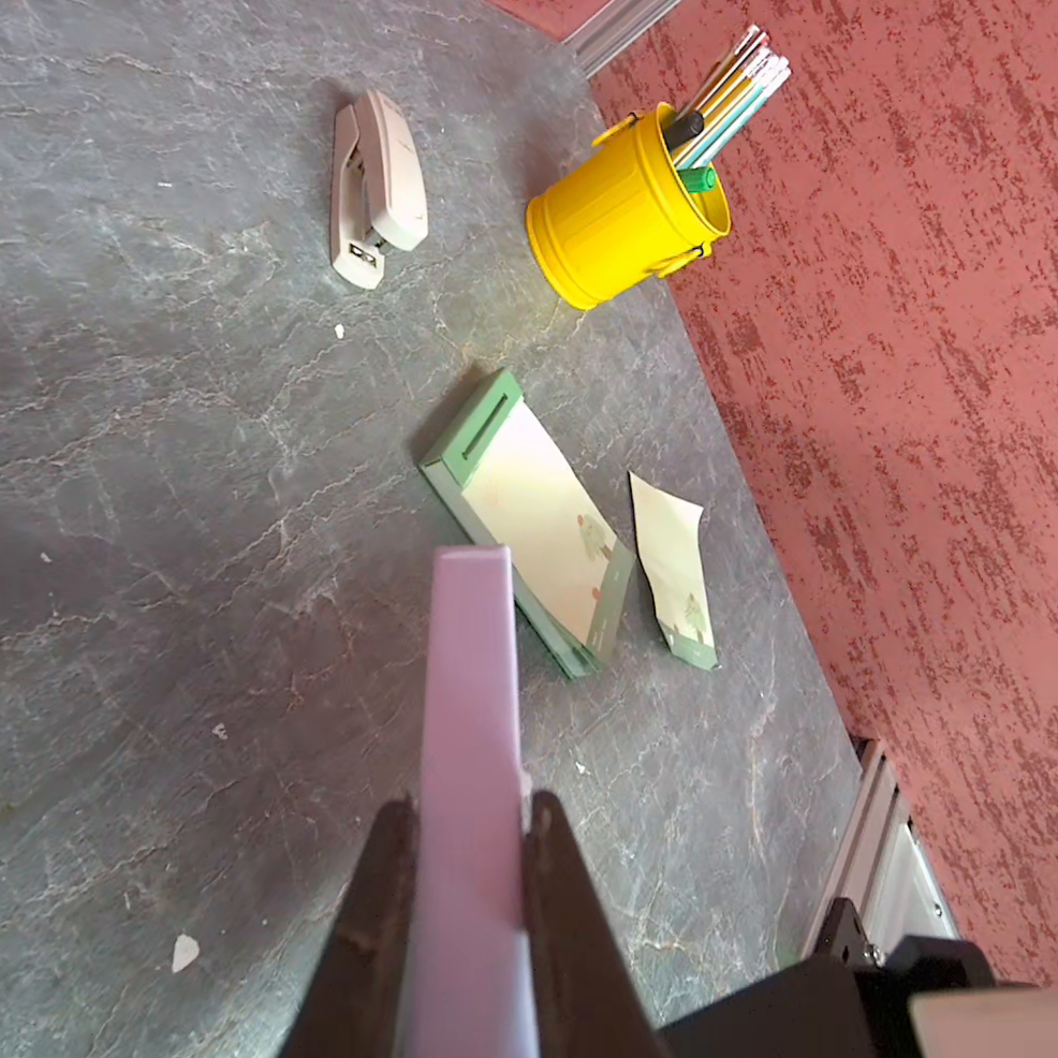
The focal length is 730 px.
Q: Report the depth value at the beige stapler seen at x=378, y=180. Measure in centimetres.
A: It's about 36.2 cm away.
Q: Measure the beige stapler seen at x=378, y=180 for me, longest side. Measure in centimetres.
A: 9.9 cm, roughly.
